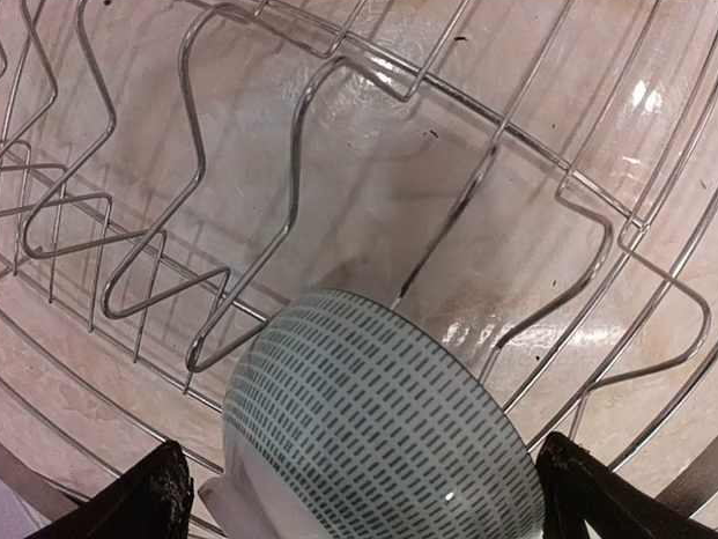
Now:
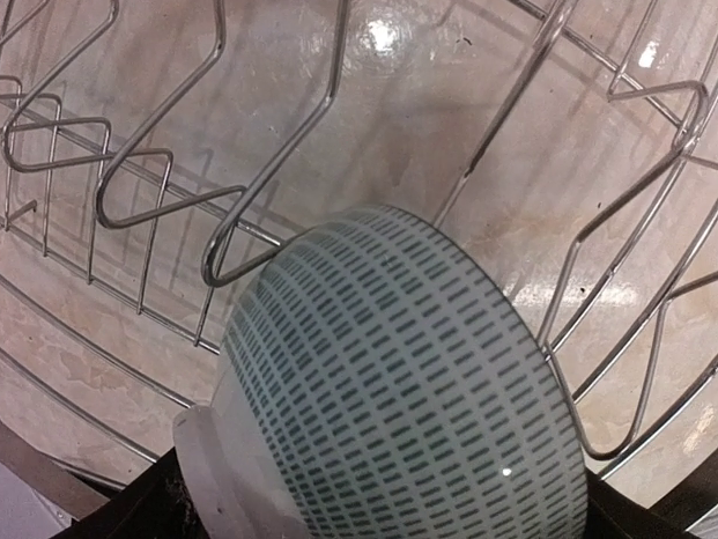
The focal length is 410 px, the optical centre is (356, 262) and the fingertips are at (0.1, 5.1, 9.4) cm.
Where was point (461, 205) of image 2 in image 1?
[423, 284]
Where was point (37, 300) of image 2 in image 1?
[39, 339]
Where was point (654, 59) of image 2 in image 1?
[615, 148]
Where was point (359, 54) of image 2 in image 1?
[333, 145]
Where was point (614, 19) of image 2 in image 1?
[577, 108]
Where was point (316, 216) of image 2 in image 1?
[294, 288]
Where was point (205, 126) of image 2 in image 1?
[196, 200]
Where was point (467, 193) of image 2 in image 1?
[428, 274]
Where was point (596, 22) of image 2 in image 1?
[559, 113]
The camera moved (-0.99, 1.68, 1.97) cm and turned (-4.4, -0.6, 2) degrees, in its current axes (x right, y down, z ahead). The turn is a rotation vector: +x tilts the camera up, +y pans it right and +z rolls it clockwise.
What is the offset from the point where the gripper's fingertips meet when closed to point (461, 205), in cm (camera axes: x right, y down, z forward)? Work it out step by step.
In image 1: (423, 284)
Lens distortion: small
Corrected for the turn = (423, 284) rotated by (4.4, 0.6, -2) degrees = (428, 250)
Disparity in y = 250 - 205 = 45 px
Pixels from centre = 250 - 262 = -12 px
Depth = (focal length · move down - pixels from centre · move ahead) / disparity = (410 · 1.68 - (-12) · 1.97) / 45 = (688.8 - (-23.64)) / 45 = 712.44 / 45 = 15.8 cm
Right of the camera ≈ 4.2 cm
Down from the camera ≈ -2.3 cm
Offset = (right, down, depth) - fingertips = (4.2, -2.3, 15.8) - (0.1, 5.1, 9.4) = (4.1, -7.4, 6.4) cm
Would the fingertips close on that exact spot? no
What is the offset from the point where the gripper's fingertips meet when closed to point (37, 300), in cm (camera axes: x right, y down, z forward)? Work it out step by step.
In image 1: (39, 339)
Lens distortion: too large to triangulate
Depth ≈ 20.7 cm
Right of the camera ≈ -20.5 cm
Down from the camera ≈ 2.4 cm
Offset = (right, down, depth) - fingertips = (-20.5, 2.4, 20.7) - (0.1, 5.1, 9.4) = (-20.6, -2.7, 11.3) cm
Would the fingertips close on that exact spot? no
